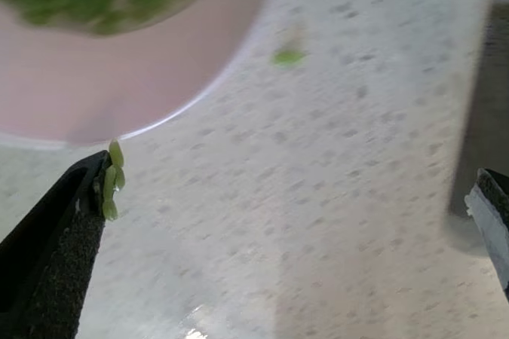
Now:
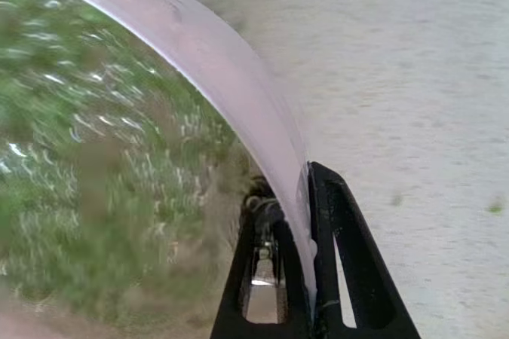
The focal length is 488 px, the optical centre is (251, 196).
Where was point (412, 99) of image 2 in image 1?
out of view
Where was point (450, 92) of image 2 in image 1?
out of view
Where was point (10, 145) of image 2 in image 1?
out of view
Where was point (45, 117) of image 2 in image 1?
out of view
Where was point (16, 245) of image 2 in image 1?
out of view
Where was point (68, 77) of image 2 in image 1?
out of view
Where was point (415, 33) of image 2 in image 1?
out of view
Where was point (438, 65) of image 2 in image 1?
out of view
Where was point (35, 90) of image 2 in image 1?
out of view
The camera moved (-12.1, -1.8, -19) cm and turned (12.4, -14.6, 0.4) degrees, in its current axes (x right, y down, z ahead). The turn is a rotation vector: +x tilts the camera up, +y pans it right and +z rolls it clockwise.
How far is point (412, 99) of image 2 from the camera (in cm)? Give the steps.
In image 1: out of view, so can't triangulate
Depth: about 31.8 cm
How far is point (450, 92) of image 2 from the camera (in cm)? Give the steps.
In image 1: out of view, so can't triangulate
Depth: about 30.8 cm
